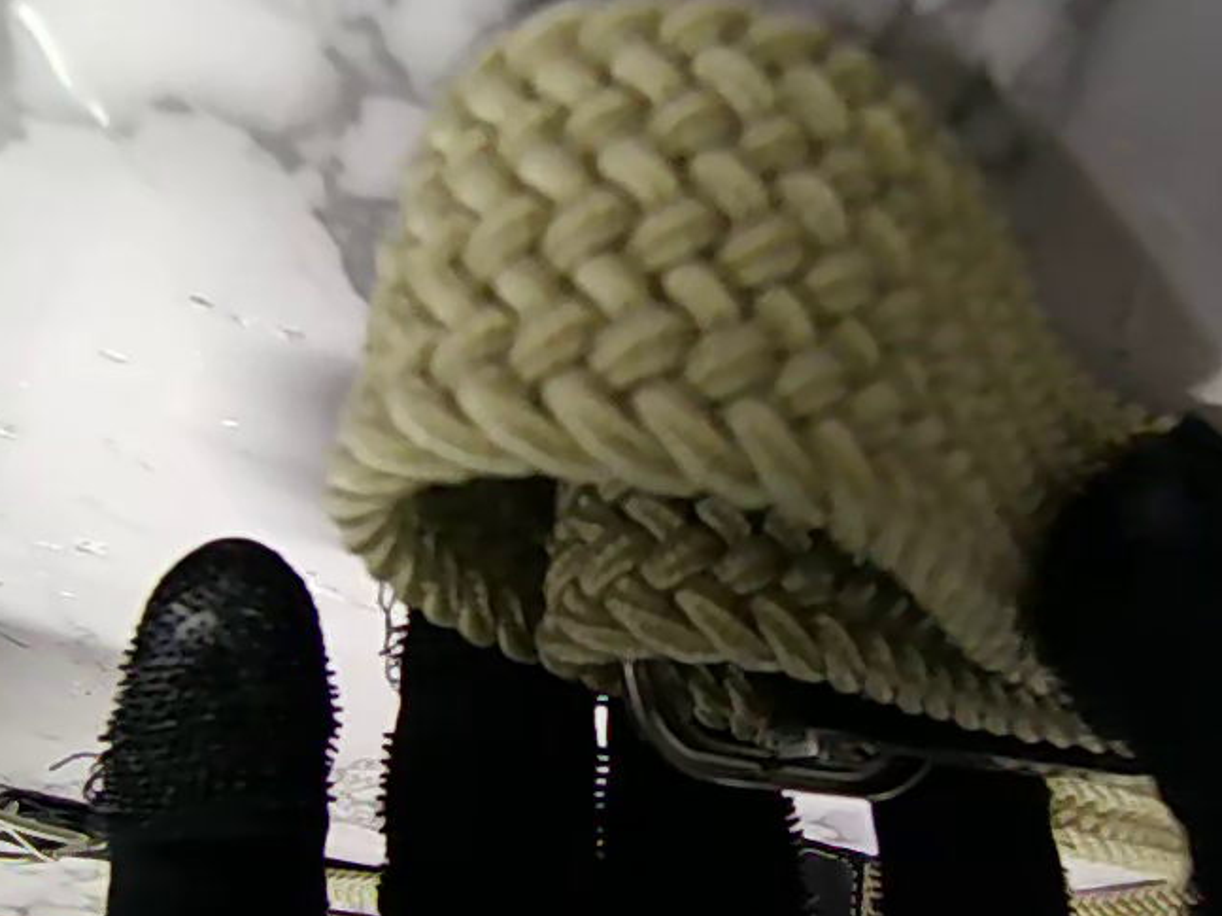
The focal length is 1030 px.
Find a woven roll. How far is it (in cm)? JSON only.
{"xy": [726, 435], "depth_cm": 6.7}
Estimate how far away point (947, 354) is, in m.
0.073
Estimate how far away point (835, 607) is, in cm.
8.5
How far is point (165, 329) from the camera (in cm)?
10.3
